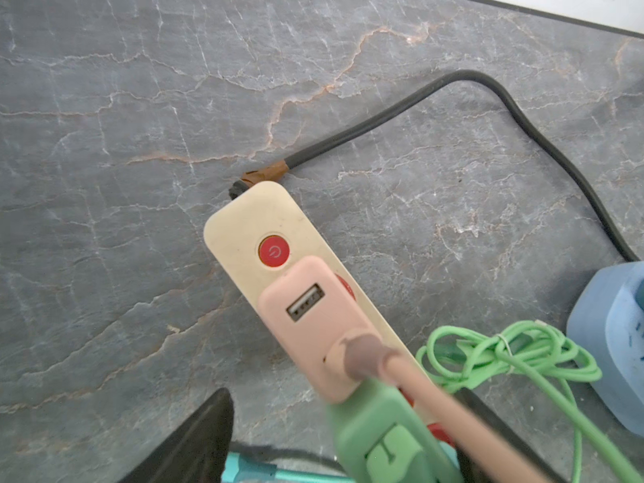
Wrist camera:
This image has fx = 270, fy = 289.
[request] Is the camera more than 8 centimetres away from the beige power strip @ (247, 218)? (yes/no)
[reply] Yes
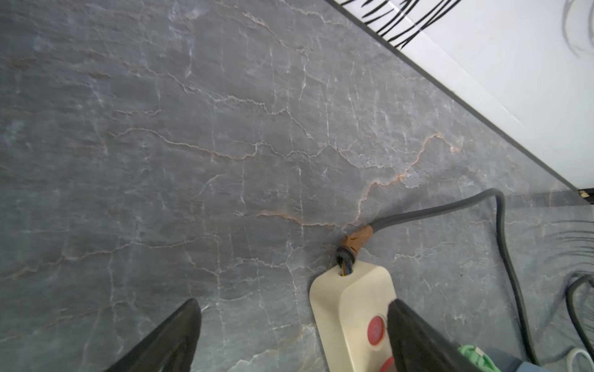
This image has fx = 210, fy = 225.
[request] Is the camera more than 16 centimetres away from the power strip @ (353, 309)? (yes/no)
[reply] No
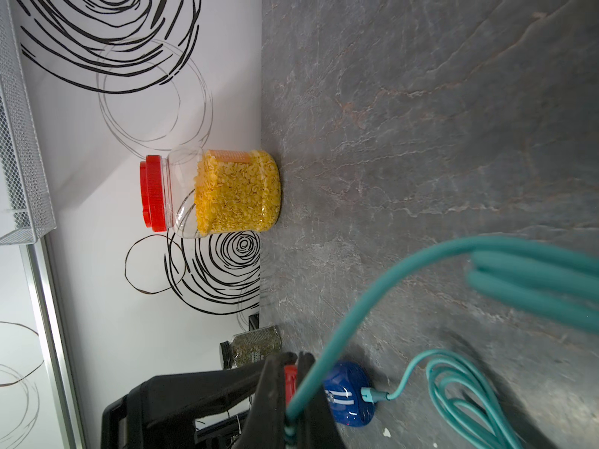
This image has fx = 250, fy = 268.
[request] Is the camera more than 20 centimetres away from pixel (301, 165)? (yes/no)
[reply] Yes
